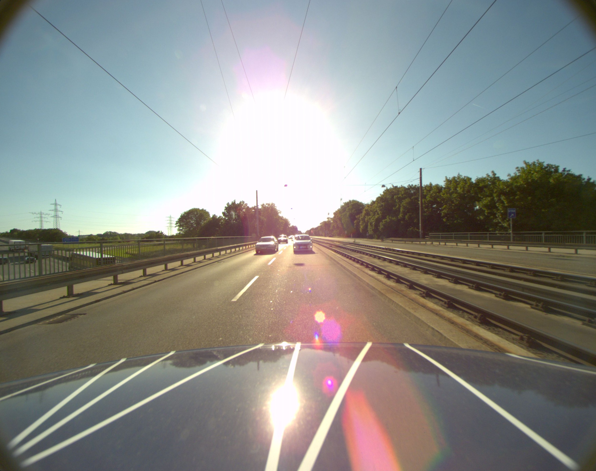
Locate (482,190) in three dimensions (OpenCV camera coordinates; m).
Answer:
(22.98, -5.94, 26.23)

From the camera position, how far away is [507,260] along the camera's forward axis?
37.0 ft

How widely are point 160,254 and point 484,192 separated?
3258cm

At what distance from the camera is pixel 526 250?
15212 mm

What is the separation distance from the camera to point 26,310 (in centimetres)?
494

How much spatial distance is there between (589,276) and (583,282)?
2890 millimetres

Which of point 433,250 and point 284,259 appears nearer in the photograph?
point 284,259

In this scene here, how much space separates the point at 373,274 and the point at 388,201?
1813 inches

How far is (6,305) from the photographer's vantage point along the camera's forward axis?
409 centimetres

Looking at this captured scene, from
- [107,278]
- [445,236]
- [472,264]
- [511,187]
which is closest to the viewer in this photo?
[107,278]

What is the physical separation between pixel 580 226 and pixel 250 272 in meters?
27.0

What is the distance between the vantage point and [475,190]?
26.2 meters

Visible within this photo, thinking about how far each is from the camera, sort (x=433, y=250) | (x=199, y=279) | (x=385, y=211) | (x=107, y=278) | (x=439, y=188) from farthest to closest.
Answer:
(x=385, y=211), (x=439, y=188), (x=433, y=250), (x=199, y=279), (x=107, y=278)

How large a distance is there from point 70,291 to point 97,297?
2.45 feet

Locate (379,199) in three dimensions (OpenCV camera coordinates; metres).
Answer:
(20.21, -9.65, 52.87)

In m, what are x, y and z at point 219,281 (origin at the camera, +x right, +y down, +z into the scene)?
(-2.97, 1.64, 7.81)

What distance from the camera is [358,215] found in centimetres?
7773

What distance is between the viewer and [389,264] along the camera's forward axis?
33.1 feet

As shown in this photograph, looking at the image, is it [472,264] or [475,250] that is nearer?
[472,264]

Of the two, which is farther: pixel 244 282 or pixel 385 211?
pixel 385 211

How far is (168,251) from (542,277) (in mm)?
19027

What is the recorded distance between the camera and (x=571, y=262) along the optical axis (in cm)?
1050

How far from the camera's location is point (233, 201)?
53.8m
